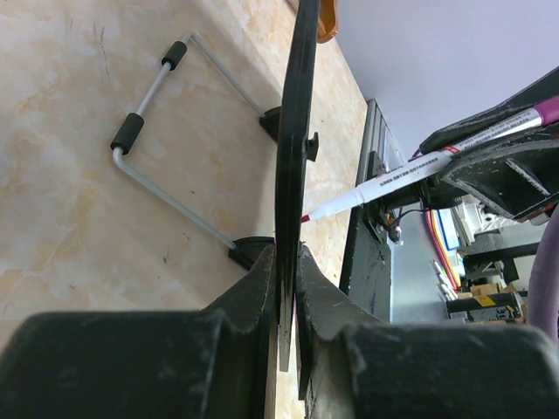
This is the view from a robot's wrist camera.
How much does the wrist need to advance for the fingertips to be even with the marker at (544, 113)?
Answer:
Roughly 2.5 inches ahead of the tips.
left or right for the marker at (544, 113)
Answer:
My answer: right.
